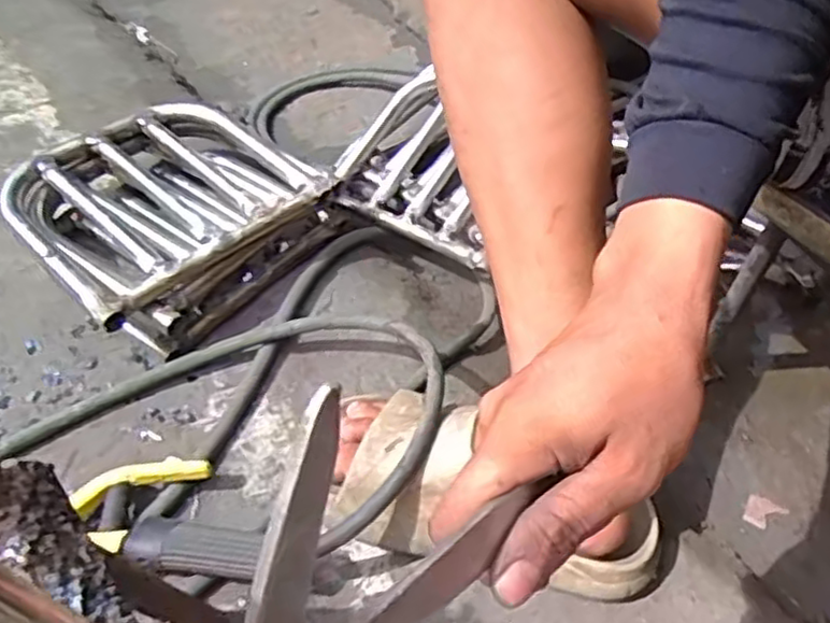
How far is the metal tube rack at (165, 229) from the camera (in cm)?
76.4
